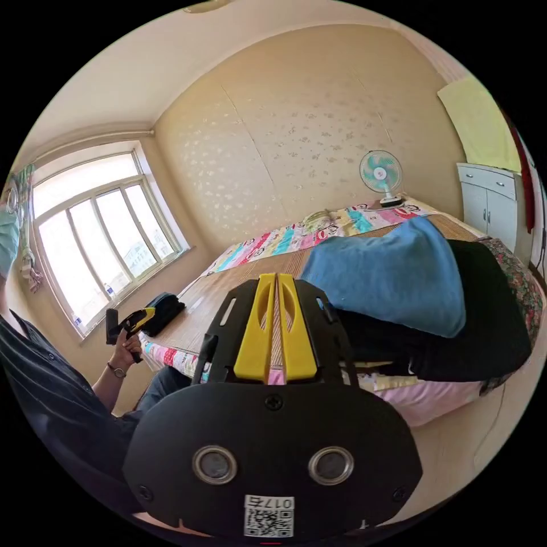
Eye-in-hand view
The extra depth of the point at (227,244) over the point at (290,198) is 2.1 ft.
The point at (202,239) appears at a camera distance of 7.7 ft.
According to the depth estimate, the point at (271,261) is 3.8 ft from the camera.
